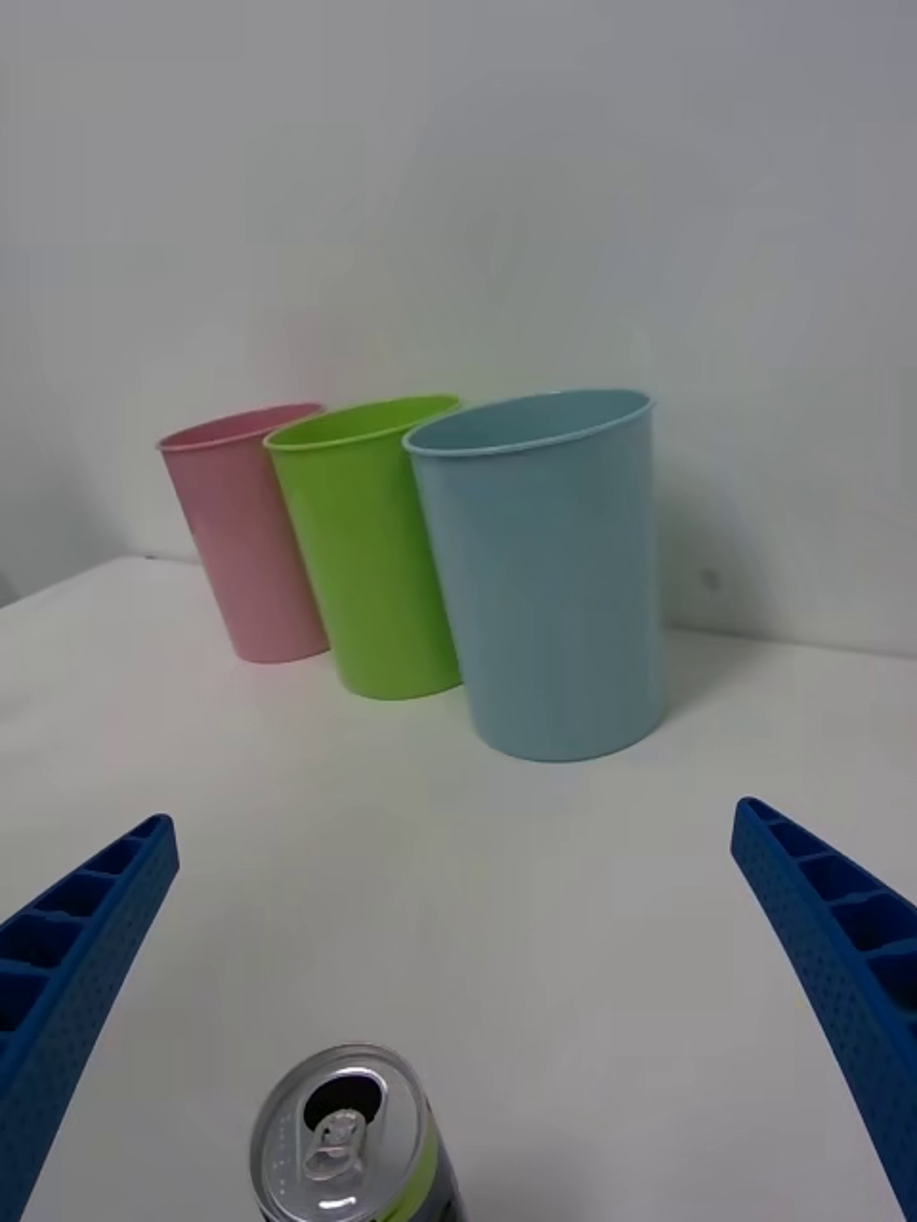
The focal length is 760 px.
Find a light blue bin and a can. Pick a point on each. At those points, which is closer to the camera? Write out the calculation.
Light blue bin: at (543, 541), depth ≈ 44.3 cm
Can: at (348, 1131), depth ≈ 21.3 cm
Depths: 21.3 < 44.3
Closer: can
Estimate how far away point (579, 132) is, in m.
0.53
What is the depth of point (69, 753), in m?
0.65
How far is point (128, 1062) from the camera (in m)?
0.36
